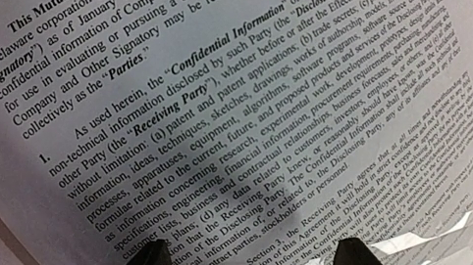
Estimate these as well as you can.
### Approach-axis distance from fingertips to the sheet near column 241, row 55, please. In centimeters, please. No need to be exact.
Approximately 3 cm.

